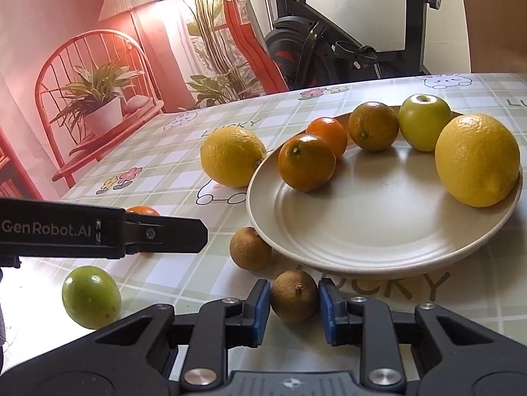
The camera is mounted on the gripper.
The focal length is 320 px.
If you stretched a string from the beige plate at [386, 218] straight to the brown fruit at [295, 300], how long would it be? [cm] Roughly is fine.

My estimate is 10 centimetres.

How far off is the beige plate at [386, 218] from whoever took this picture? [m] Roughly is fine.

Around 0.20 metres.

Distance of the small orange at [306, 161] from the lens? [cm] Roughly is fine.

22 centimetres from the camera.

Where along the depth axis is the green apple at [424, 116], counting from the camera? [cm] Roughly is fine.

The depth is 22 centimetres.

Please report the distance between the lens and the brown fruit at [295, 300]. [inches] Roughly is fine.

That's 5 inches.

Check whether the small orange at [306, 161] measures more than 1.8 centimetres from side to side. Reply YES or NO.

YES

